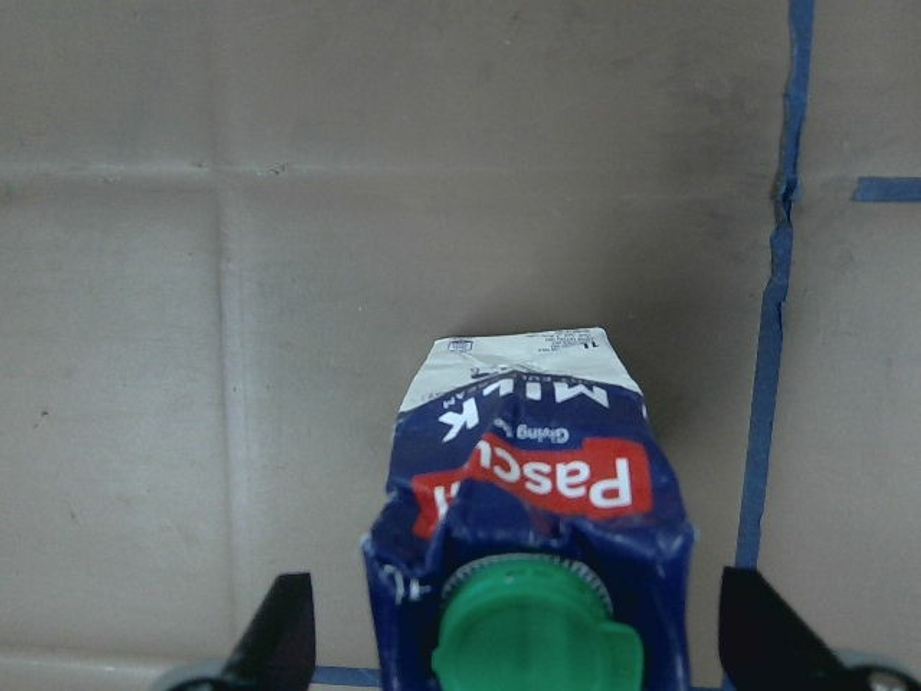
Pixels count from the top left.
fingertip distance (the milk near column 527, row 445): 4.0 cm
